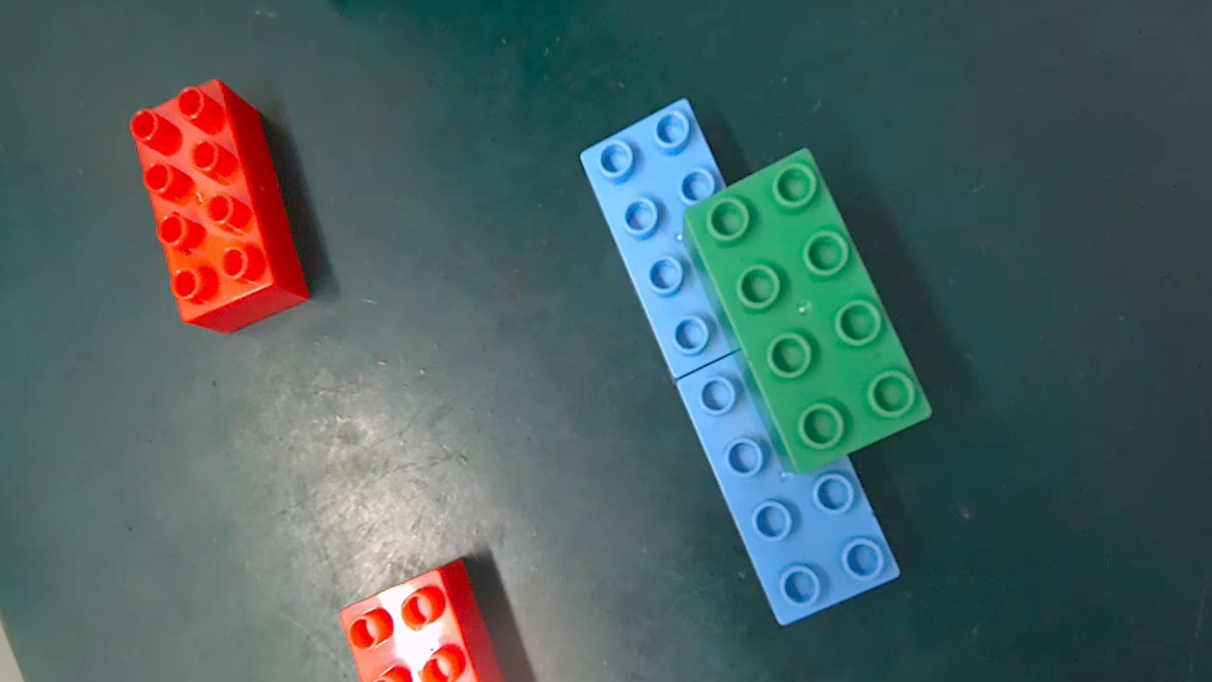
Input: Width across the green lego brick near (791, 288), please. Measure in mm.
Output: 33
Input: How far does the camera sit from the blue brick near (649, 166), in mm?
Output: 180
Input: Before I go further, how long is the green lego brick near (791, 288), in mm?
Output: 65
